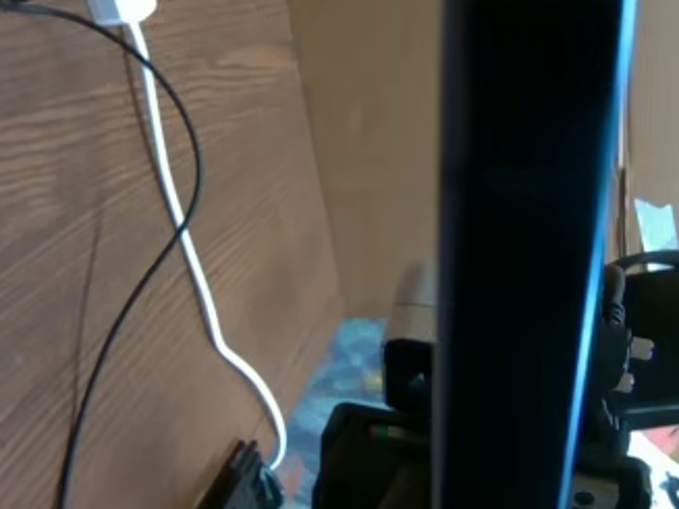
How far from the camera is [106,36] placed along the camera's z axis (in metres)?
0.559

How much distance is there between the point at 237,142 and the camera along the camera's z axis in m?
0.768

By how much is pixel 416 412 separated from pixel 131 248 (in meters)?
0.401

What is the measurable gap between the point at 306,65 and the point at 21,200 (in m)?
0.570

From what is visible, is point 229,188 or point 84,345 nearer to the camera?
point 84,345

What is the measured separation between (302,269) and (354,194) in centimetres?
16.4

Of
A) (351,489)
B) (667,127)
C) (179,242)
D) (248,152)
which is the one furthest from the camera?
(667,127)

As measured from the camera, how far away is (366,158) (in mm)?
1003

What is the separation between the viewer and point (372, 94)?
963 mm

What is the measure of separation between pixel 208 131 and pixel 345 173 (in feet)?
1.126

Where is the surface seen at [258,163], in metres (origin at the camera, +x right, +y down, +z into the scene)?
(-0.090, -0.106, 0.812)

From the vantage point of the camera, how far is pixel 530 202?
0.049 metres

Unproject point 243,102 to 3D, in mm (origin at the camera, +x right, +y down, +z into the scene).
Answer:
(-103, -169, 786)

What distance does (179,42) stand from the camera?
663 mm

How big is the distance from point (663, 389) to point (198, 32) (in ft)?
1.942

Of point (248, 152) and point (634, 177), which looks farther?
point (634, 177)

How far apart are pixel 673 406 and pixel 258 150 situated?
0.639 metres

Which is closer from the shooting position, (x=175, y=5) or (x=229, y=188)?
(x=175, y=5)

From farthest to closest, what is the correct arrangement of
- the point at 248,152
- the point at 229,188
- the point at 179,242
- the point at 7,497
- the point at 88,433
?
the point at 248,152, the point at 229,188, the point at 179,242, the point at 88,433, the point at 7,497

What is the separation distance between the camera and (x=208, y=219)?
0.696 meters

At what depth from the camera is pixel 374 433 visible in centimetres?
20.9

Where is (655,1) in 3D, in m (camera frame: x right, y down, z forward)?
(0.402, -0.326, 0.811)

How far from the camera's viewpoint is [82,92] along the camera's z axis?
1.734 ft
